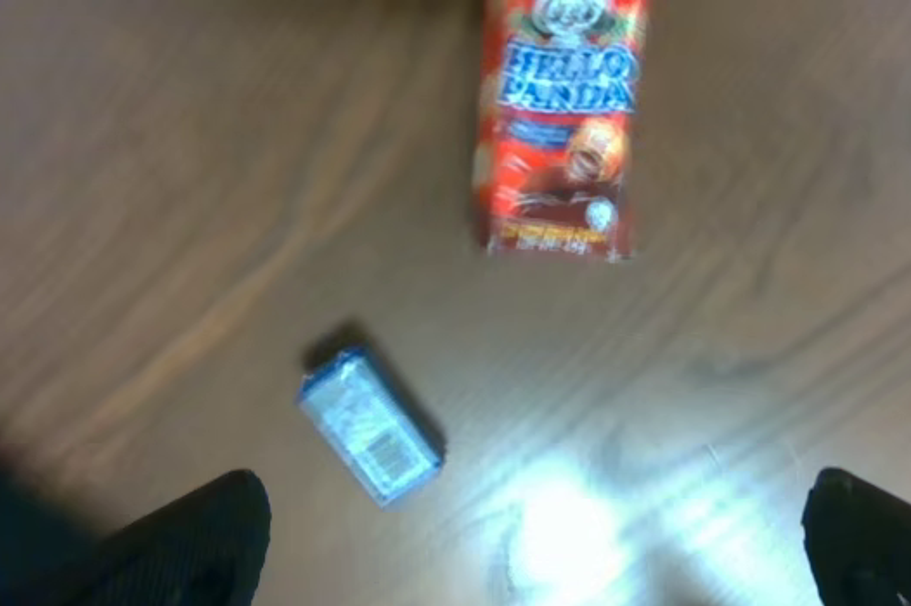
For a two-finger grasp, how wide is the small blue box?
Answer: 4.1 cm
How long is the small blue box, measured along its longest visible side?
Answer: 7.8 cm
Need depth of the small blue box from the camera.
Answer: 28.3 cm
